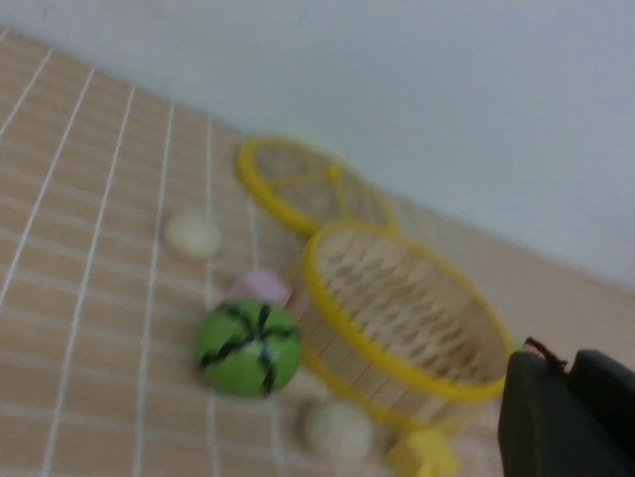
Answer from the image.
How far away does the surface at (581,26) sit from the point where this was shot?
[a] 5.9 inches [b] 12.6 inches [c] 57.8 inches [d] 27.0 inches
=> [d] 27.0 inches
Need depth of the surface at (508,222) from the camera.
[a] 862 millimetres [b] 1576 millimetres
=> [a] 862 millimetres
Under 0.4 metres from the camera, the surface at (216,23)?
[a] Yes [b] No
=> [b] No
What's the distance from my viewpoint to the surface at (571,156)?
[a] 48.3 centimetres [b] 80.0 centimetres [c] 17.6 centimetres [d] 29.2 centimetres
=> [b] 80.0 centimetres
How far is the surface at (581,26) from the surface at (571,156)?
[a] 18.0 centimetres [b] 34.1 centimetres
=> [a] 18.0 centimetres
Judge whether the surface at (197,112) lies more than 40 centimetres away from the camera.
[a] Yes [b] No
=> [a] Yes
